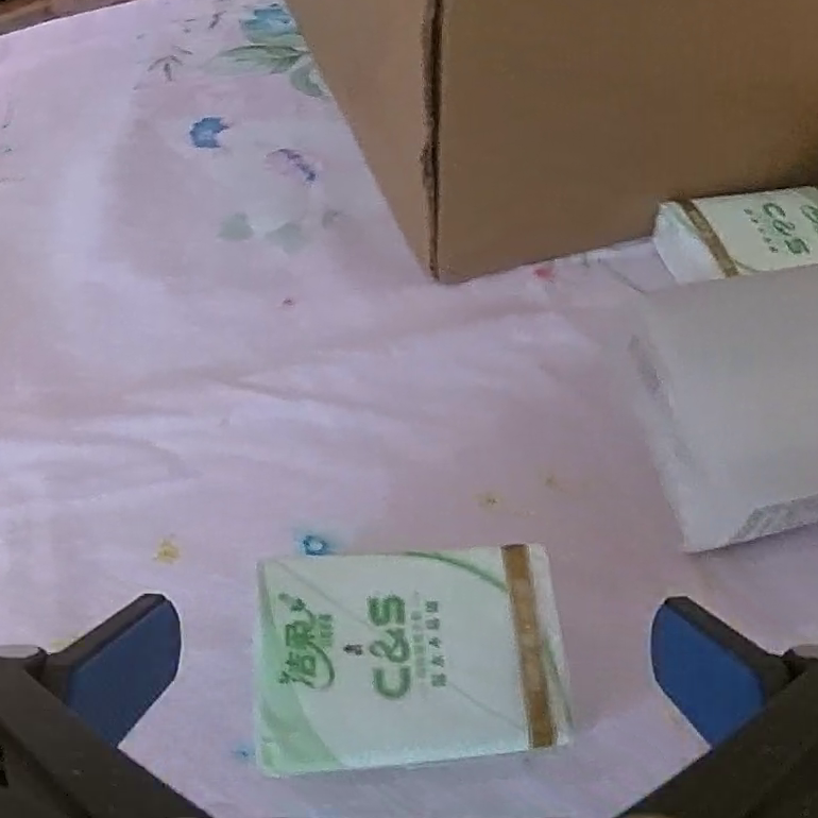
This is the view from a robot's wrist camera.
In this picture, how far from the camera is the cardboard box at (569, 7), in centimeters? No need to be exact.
Around 16 cm.
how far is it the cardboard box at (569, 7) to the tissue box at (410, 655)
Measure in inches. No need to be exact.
About 6 in, straight-line.
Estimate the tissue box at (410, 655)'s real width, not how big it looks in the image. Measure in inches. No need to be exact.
roughly 2 in
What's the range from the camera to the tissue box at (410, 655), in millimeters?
It's about 133 mm away.
